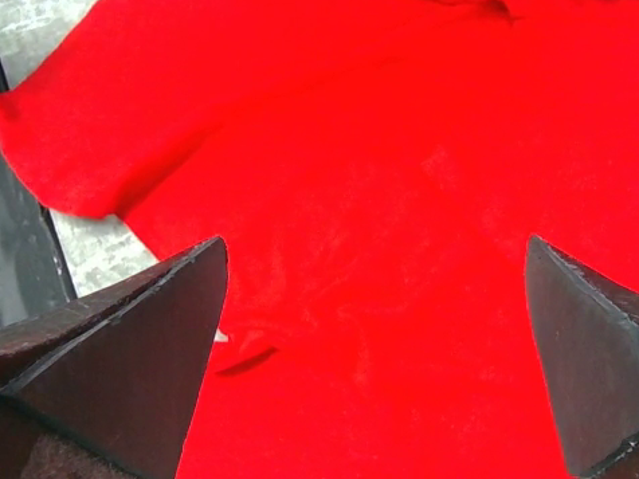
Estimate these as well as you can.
As seen in the frame, on which horizontal side of the red cloth @ x=368, y=82 are the fingertips? Format: JSON
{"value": "right"}
Would the gripper's fingertips pass the red cloth @ x=368, y=82 on a forward move of 0.5 meters? Format: JSON
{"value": true}
